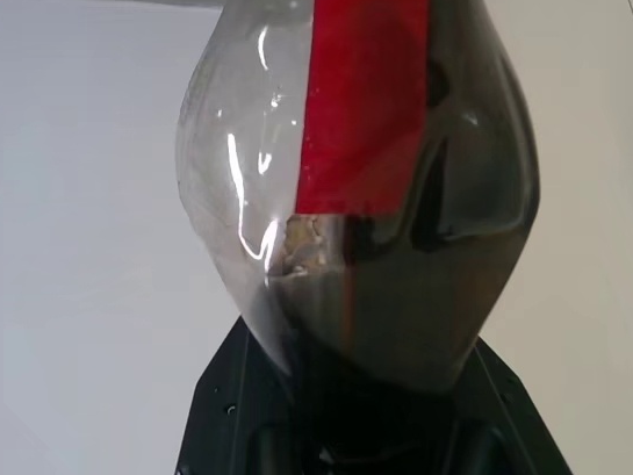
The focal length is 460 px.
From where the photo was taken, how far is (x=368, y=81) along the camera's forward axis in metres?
0.06

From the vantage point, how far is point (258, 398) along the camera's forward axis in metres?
0.07

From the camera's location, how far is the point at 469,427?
66mm

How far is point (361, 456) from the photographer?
6.8 cm

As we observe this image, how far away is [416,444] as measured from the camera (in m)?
0.07

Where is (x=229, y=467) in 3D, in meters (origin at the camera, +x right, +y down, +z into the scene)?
(-0.011, 0.028, 0.057)

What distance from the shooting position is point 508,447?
0.06m

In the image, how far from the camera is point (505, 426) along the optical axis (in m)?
0.07

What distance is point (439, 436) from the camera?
6.8 cm

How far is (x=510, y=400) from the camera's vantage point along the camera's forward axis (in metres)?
0.07
